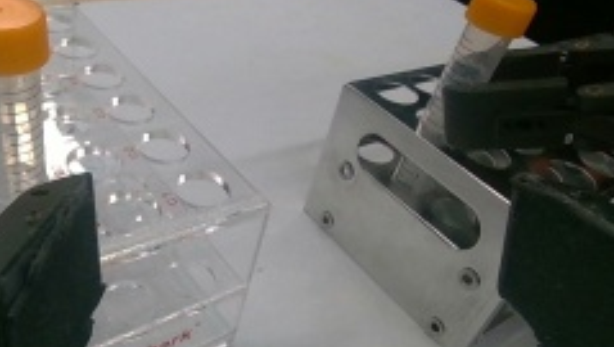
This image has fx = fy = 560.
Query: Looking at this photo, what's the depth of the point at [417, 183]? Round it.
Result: 23 cm
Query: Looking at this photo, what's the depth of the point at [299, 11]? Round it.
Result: 50 cm
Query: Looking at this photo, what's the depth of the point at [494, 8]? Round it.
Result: 20 cm
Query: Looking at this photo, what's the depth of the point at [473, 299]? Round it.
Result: 22 cm
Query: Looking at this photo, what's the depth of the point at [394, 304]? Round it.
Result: 25 cm
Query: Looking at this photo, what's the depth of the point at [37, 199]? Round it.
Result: 8 cm
